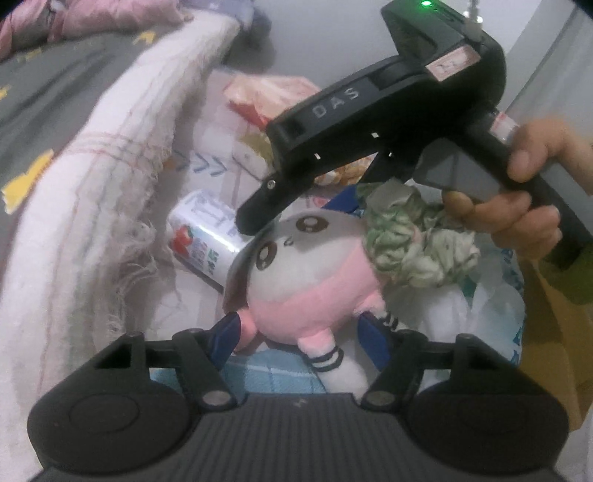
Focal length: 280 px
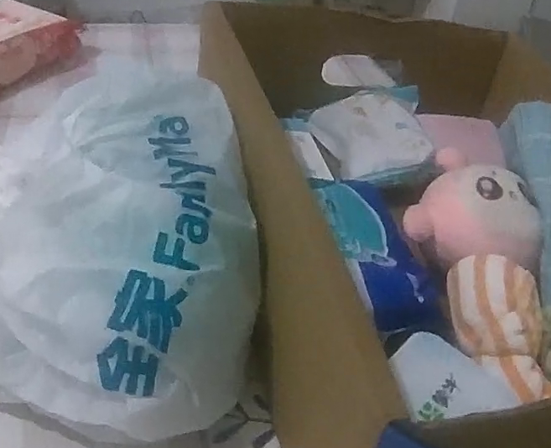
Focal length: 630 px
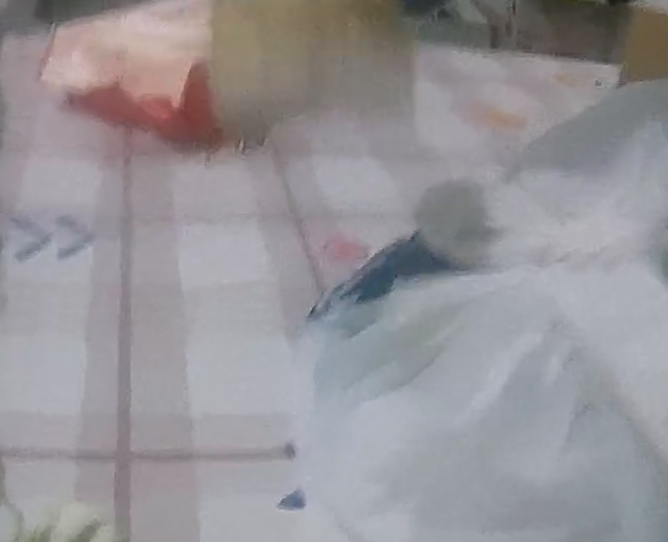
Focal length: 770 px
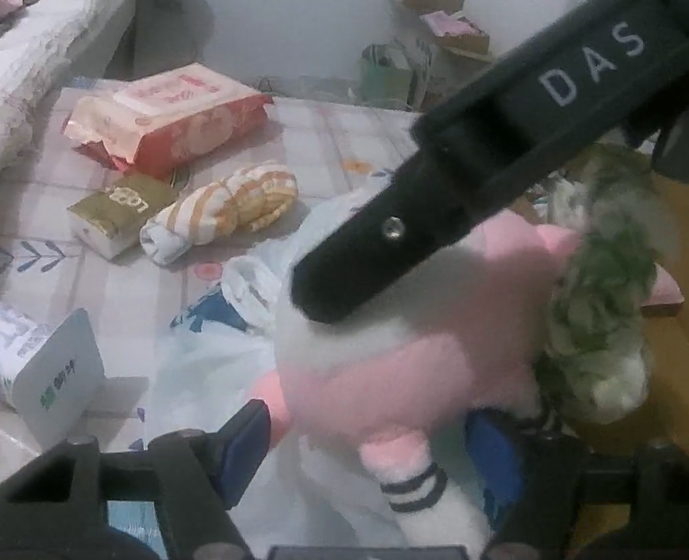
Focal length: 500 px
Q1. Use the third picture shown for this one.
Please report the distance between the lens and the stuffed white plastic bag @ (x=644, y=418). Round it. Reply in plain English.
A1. About 17 centimetres.

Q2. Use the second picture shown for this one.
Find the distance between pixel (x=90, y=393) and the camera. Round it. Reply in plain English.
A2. Maybe 25 centimetres.

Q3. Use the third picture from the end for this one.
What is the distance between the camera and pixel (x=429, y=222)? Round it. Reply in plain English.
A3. Close to 39 centimetres.

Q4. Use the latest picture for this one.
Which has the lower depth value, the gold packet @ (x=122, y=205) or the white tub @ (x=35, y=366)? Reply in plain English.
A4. That would be the white tub.

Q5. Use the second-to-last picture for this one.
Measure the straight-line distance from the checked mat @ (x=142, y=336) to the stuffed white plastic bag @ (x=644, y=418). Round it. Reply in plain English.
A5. 18 centimetres

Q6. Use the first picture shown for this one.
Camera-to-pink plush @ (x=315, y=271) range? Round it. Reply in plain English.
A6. Maybe 15 centimetres.

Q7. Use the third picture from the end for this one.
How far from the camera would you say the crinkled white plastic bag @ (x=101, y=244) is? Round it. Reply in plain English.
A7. Around 26 centimetres.

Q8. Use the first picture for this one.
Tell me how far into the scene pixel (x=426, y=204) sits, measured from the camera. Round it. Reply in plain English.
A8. I'd estimate 15 centimetres.

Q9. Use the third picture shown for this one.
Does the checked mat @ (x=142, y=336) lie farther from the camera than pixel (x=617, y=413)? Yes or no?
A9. yes

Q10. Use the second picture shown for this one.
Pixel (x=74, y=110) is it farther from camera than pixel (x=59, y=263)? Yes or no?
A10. yes

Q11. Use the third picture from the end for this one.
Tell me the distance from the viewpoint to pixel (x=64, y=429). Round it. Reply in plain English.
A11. Pixel (x=64, y=429) sits about 29 centimetres away.

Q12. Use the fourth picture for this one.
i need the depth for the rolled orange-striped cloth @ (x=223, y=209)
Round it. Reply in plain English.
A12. 35 centimetres, roughly.

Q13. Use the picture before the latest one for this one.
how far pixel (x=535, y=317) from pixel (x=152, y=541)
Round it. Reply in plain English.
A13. Straight line: 12 centimetres.

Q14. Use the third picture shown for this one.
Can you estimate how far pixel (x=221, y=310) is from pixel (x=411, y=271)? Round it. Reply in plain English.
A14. roughly 8 centimetres

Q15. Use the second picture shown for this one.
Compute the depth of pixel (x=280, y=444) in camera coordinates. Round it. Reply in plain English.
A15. It's about 30 centimetres away.

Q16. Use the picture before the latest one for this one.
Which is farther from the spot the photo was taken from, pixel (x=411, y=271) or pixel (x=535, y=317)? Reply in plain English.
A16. The more distant is pixel (x=411, y=271).

